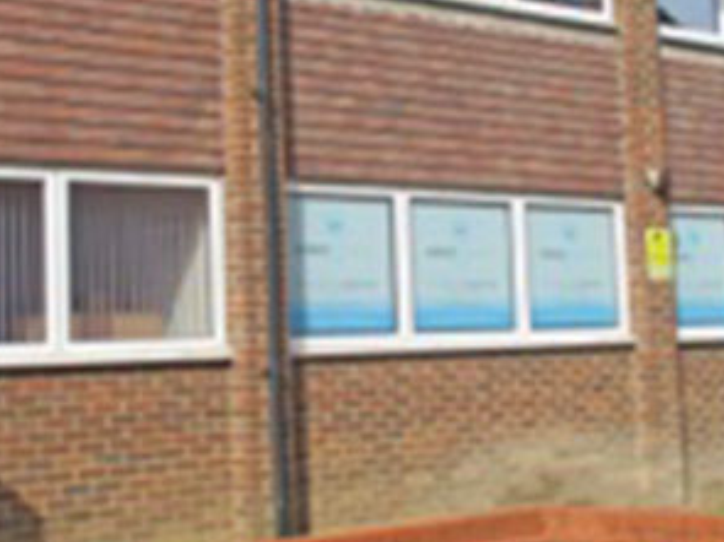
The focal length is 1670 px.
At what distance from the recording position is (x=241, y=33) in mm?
11391

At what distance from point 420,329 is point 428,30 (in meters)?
2.32

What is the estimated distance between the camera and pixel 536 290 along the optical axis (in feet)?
44.4

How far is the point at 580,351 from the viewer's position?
13800mm

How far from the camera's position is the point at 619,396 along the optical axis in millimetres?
14078

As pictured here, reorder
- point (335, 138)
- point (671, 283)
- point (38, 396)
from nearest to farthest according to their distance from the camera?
point (38, 396) → point (335, 138) → point (671, 283)

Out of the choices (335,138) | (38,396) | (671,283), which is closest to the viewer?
(38,396)

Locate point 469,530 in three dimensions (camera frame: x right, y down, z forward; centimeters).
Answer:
(74, 177, 1155)

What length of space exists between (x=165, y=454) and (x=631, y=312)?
5.01m

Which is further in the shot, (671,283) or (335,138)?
(671,283)

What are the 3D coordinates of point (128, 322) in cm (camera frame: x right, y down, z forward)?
(-151, 33, 1090)

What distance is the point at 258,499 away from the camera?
11214mm

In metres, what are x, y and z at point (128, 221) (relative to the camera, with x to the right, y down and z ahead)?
(-1.53, -0.32, 10.97)

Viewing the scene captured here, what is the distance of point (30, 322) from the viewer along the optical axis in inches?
409

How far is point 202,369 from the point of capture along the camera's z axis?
436 inches

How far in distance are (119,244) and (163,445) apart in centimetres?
133

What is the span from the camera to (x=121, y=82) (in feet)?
35.5

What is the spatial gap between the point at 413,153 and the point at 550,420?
8.19ft

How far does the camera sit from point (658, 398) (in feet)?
46.8

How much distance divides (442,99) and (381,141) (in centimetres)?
76

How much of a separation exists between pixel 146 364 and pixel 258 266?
107 cm
